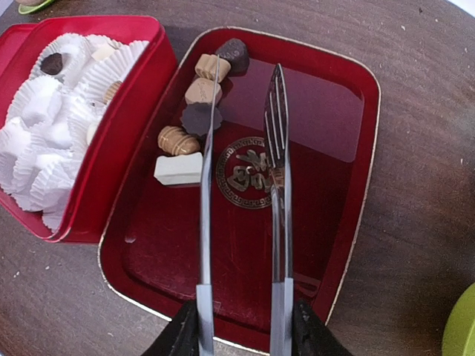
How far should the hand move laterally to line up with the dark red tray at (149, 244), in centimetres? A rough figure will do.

Roughly 7cm left.

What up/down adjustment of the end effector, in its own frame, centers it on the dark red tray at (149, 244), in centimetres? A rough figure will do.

Move the gripper 3cm down.

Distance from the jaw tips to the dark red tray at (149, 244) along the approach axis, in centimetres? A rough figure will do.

Estimated 8cm.

